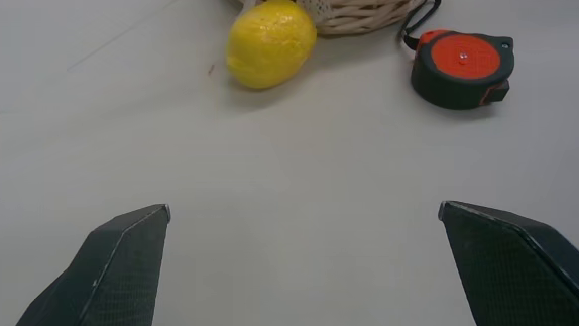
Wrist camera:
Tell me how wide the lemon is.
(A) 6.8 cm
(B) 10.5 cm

A

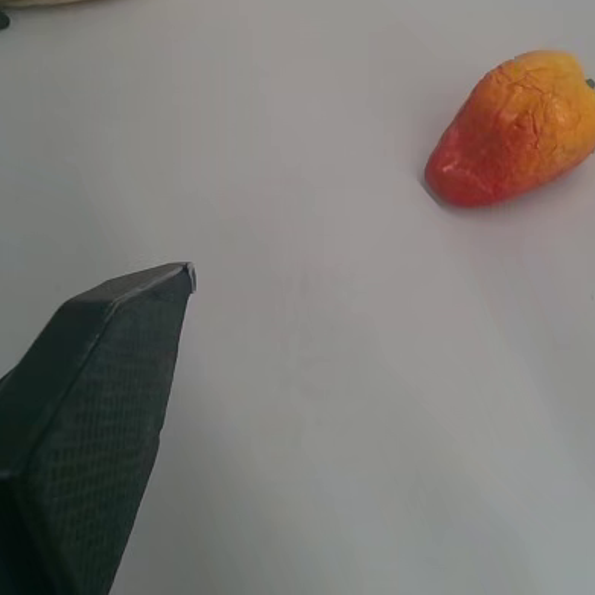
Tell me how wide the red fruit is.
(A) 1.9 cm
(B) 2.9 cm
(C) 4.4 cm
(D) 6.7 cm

C

